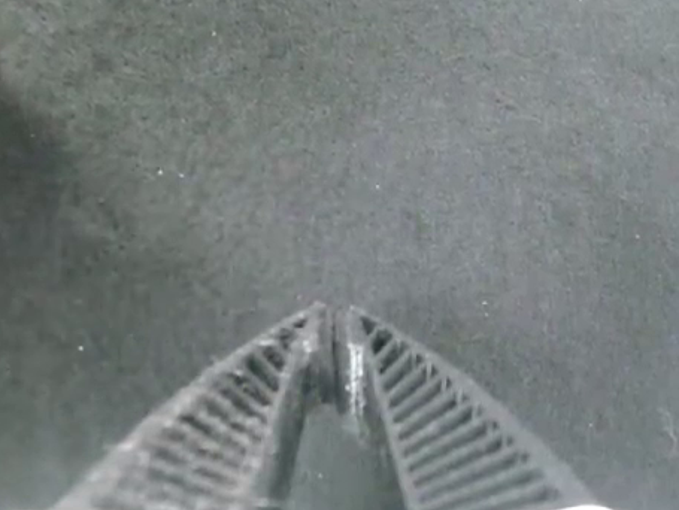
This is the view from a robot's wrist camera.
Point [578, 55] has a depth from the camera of 23 cm.
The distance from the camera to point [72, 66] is 19 cm.
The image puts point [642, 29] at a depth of 24 cm.
